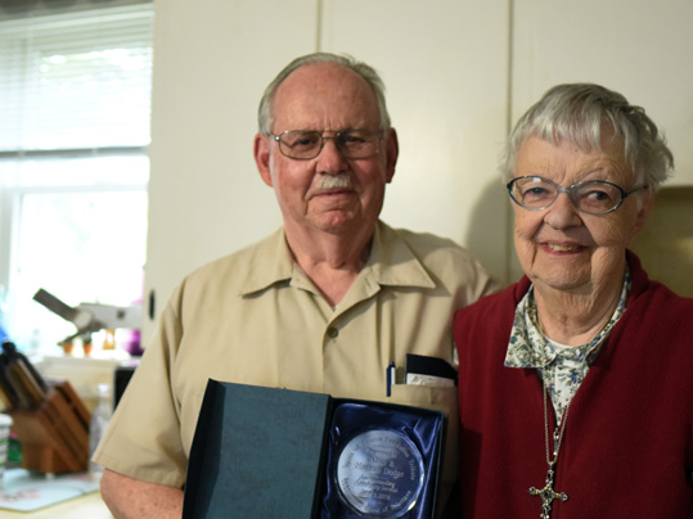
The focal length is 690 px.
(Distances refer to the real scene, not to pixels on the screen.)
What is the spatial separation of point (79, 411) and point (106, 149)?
36.6 inches

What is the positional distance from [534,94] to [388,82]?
0.36 m

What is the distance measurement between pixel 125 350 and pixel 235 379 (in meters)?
1.51

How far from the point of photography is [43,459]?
2036mm

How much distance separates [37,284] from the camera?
8.94 ft

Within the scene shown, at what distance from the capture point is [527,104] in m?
1.61

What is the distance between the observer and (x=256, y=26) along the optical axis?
6.16ft

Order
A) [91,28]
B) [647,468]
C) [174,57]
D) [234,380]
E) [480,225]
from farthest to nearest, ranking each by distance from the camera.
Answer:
1. [91,28]
2. [174,57]
3. [480,225]
4. [234,380]
5. [647,468]

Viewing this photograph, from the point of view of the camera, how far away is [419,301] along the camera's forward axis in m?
1.19

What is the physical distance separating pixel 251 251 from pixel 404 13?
0.81 m

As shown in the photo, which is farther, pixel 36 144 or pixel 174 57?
pixel 36 144

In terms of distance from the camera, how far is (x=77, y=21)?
261 cm

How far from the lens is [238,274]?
1253 millimetres

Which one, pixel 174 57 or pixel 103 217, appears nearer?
pixel 174 57

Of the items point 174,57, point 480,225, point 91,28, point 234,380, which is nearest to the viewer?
point 234,380

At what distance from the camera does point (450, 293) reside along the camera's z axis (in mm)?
1218

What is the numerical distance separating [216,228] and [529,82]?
0.89m

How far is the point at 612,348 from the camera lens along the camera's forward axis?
93 centimetres

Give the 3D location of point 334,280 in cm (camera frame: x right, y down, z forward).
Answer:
(-2, 4, 123)

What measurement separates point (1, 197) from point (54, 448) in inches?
46.4

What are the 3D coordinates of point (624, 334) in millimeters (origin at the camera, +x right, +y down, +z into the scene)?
(392, 106, 934)

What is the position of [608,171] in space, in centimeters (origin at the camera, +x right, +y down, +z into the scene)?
(36, -12, 92)

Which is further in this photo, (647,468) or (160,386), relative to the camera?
(160,386)
